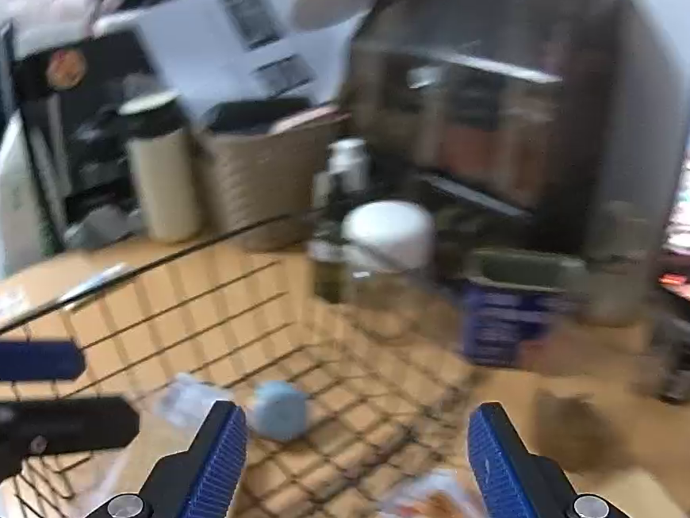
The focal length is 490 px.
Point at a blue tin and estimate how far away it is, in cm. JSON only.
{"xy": [515, 291], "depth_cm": 35.4}
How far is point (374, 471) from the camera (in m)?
0.32
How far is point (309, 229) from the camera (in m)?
0.57
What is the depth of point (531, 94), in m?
0.35
